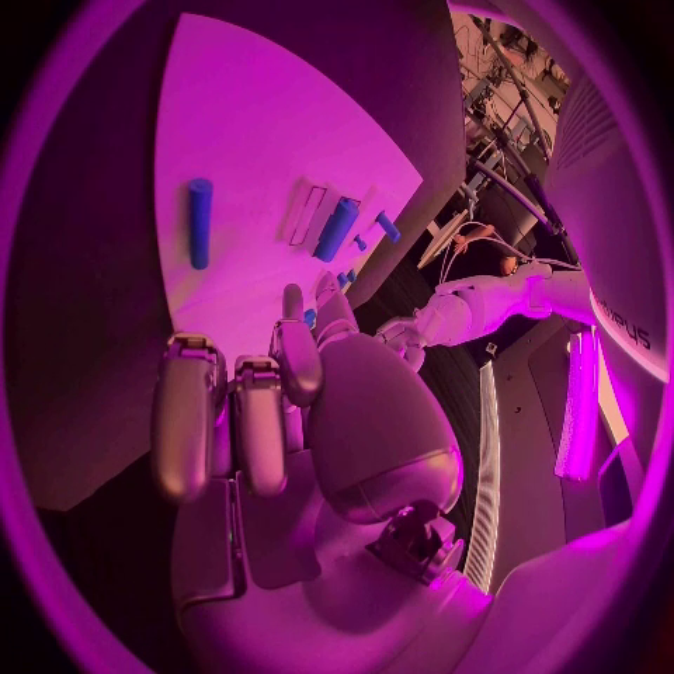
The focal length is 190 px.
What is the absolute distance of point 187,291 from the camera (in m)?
0.127

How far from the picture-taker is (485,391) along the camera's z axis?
2.454 m

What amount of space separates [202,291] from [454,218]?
1833mm

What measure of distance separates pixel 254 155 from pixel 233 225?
45mm

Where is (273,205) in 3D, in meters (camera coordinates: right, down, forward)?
(-0.047, -0.084, 0.133)

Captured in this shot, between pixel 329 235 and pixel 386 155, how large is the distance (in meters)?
0.105

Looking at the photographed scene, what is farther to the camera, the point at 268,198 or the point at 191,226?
the point at 268,198

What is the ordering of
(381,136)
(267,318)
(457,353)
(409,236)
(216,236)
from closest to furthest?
(216,236)
(381,136)
(267,318)
(409,236)
(457,353)

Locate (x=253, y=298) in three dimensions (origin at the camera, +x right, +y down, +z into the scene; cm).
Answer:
(-9.2, -3.6, 20.9)

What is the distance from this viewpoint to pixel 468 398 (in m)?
2.150

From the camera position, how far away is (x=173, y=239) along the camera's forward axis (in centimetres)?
9.0

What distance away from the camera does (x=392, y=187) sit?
234 mm

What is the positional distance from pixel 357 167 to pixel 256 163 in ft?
0.360

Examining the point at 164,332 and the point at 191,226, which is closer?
the point at 191,226

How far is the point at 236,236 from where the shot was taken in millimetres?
130

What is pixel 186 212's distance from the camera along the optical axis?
0.281ft

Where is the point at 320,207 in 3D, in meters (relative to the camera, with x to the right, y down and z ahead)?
(-0.010, -0.094, 0.156)

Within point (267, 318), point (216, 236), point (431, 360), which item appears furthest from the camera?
point (431, 360)

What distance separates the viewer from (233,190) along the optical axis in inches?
3.94

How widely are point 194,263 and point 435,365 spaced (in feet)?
7.360

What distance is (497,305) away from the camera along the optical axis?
0.307 metres

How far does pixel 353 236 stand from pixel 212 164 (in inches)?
8.35

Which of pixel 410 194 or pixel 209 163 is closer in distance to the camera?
pixel 209 163
